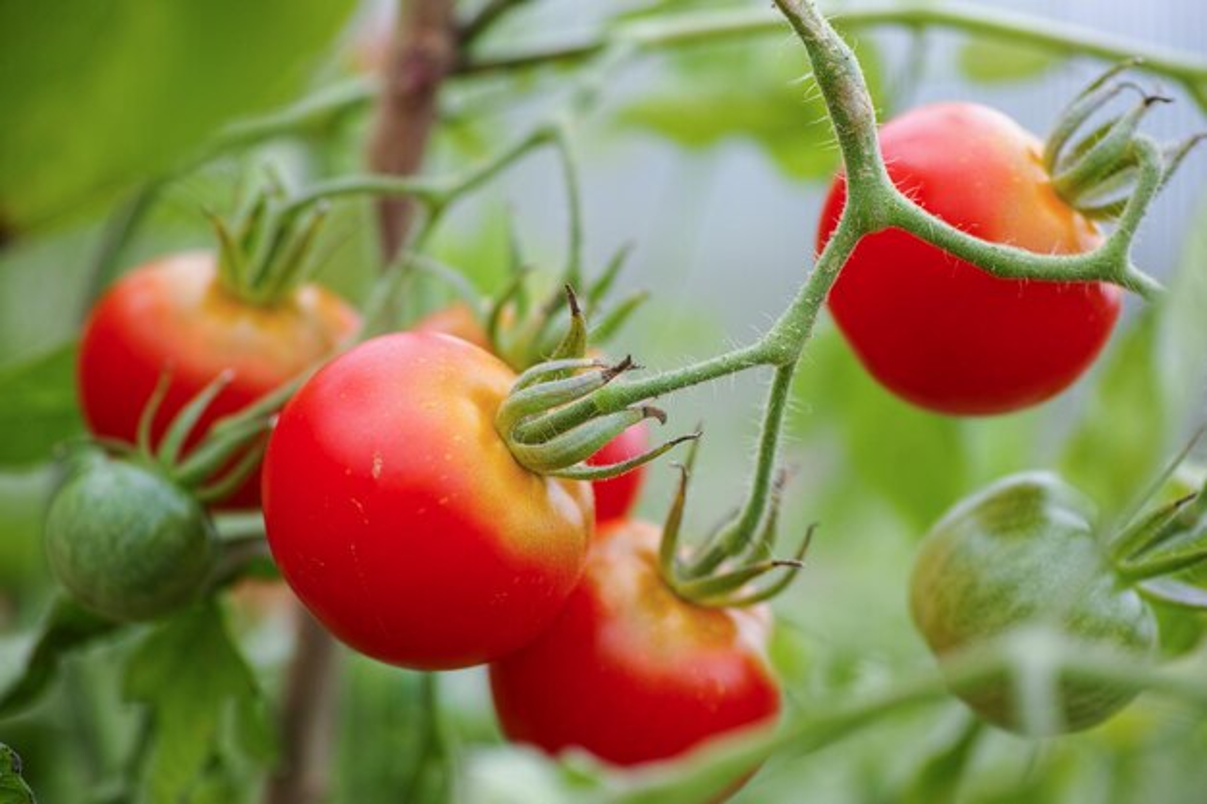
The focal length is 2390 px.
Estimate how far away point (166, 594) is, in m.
0.458
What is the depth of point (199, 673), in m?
0.491
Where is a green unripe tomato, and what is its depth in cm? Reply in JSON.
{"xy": [1026, 587], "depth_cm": 43.8}
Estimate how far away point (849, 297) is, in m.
0.454
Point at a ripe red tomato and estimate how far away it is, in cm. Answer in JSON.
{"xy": [419, 506], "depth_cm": 40.3}
